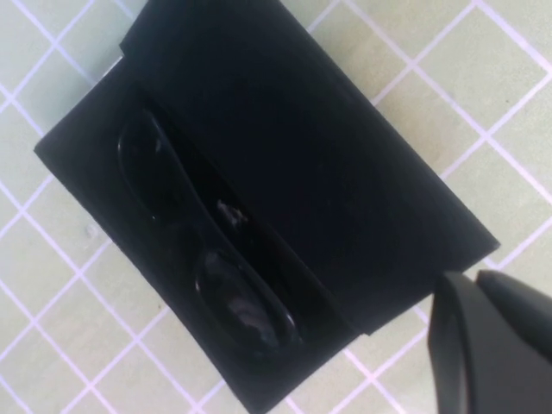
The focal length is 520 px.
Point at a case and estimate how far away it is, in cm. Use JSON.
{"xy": [344, 172], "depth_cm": 22.0}
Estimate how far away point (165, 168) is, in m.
0.249
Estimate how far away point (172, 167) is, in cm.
24.8
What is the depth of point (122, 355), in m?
0.295
